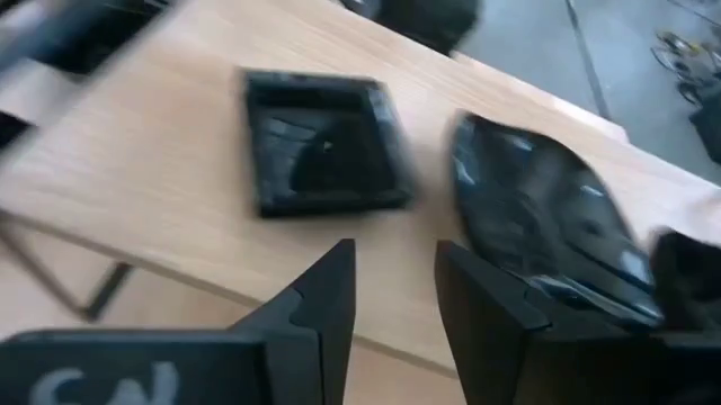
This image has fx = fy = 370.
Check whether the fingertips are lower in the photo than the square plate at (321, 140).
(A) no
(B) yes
(B)
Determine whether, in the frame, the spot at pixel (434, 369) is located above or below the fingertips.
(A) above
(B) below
(B)
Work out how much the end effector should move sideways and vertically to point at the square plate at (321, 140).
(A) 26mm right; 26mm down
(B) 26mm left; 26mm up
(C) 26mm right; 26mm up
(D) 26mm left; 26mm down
(B)
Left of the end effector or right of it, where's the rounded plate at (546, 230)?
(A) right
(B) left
(A)
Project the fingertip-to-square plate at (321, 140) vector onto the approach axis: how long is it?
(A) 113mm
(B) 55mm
(B)
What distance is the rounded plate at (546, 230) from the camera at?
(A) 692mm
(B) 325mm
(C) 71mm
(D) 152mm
(D)
